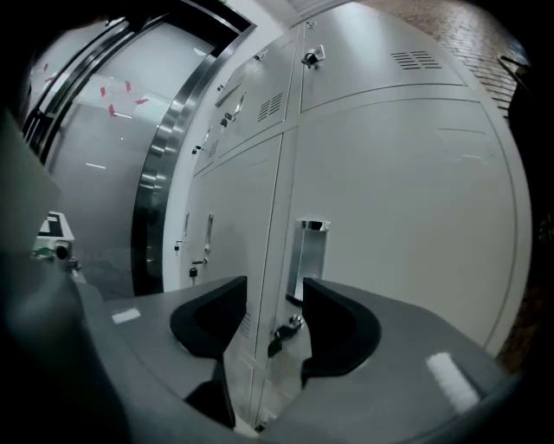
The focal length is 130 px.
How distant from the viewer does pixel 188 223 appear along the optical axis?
49.4 centimetres

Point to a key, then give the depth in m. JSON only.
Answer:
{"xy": [286, 334], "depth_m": 0.130}

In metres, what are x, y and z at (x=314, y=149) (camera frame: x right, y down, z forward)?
(0.051, -0.097, 0.165)

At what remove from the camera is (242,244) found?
237 millimetres

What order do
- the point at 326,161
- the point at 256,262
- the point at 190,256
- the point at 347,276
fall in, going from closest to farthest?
the point at 347,276, the point at 326,161, the point at 256,262, the point at 190,256

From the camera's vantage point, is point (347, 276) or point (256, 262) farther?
point (256, 262)

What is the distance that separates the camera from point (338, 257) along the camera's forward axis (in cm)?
13.3

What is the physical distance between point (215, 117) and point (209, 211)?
0.557 m

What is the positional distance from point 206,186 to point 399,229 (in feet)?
1.595

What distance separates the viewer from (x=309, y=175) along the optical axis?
16.7 centimetres

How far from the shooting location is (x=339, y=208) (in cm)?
13.8

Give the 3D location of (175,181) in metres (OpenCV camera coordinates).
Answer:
(-0.499, -0.184, 0.531)

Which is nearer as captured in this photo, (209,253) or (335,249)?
(335,249)

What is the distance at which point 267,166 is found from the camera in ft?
0.724

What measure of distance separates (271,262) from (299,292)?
0.060m

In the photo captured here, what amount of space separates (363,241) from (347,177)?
73 millimetres

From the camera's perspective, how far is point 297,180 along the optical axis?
0.178m

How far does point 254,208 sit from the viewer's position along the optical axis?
0.749ft
